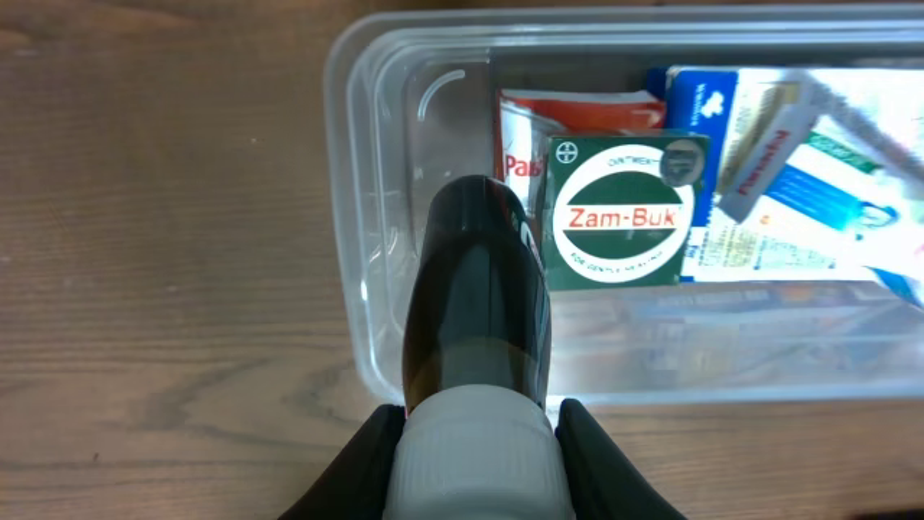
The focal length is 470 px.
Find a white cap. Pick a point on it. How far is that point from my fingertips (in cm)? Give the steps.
Where the fingertips would meet: at (460, 426), depth ≈ 9.5 cm
White cap: at (477, 470), depth ≈ 7.0 cm
Ahead = object depth - fingertip depth = 7.0 - 9.5 = -2.5 cm
Right of the fingertips ≈ 0.3 cm
Down from the fingertips ≈ -0.2 cm
Distance = sqrt(ahead^2 + right^2 + down^2) = sqrt((-2.5)^2 + 0.3^2 + (-0.2)^2) = 2.5 cm
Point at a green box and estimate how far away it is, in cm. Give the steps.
Location: (624, 181)
Edge pixels: (543, 212), (693, 212)
Size in pixels = 693 - 543 = 150 px
Physical size ≈ 6.0 cm
Depth = focal length * physical size / size in pixels = 470 * 6.0 / 150 = 18.8 cm
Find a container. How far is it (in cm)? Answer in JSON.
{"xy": [711, 341], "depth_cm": 28.1}
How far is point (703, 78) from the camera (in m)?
0.200
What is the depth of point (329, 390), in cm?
29.2
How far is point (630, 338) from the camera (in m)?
0.283
